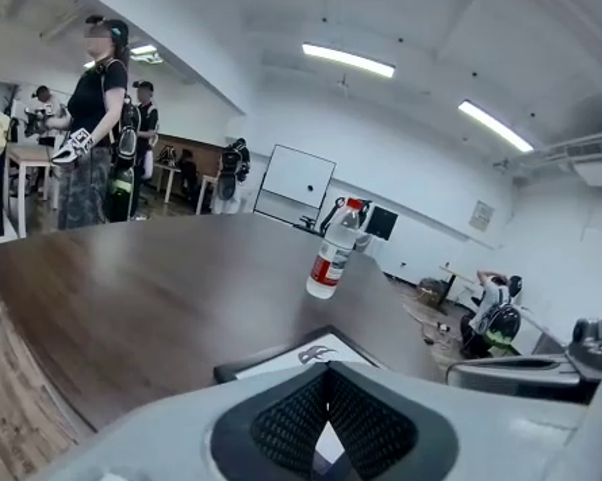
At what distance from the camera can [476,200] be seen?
3163 millimetres

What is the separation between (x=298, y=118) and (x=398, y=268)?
11.384 feet

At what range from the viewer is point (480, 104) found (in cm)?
211.6

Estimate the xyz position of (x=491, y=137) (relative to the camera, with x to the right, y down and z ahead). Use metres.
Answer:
(3.236, -1.945, 2.506)

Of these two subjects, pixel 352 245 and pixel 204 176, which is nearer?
pixel 352 245

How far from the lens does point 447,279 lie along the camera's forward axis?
11.302 feet

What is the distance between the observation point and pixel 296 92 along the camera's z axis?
3.592 metres

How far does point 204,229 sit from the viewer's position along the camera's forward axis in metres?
0.640

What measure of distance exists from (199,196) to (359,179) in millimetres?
2973

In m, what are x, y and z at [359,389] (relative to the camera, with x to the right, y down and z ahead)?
(0.023, 0.064, 0.071)

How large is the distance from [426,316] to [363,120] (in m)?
3.543

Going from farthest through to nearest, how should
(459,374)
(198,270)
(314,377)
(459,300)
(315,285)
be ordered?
1. (459,300)
2. (315,285)
3. (198,270)
4. (459,374)
5. (314,377)

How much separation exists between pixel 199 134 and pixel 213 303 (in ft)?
14.947

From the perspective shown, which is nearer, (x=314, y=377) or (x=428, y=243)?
(x=314, y=377)

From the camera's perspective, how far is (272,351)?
0.232m

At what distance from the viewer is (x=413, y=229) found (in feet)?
11.491

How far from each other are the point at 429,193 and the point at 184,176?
15.298 feet

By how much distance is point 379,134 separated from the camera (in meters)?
3.407

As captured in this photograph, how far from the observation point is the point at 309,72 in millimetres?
3216

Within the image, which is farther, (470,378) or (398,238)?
(398,238)

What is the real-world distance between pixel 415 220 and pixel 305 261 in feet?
11.694

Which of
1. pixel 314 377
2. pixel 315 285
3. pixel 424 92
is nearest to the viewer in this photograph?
pixel 314 377

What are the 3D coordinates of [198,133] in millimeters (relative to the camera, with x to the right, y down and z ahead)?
(-2089, -2168, 3783)
